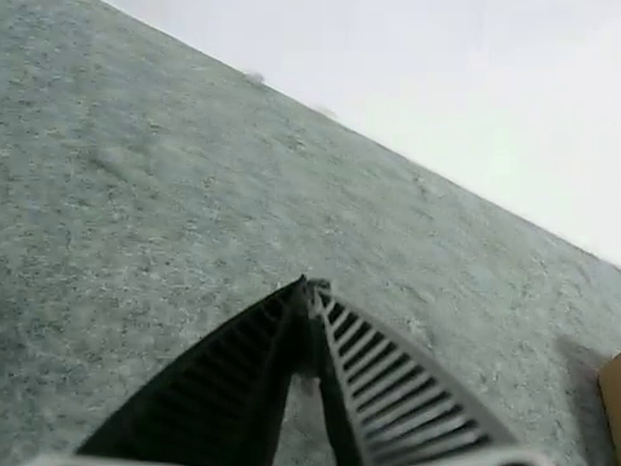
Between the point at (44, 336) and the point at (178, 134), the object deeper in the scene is the point at (178, 134).
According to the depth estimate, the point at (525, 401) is 33.0 cm from the camera.
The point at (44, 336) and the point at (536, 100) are 37.8 cm apart.
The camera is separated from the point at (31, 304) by 23.0 cm.
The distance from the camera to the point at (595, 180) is 47.8 cm.
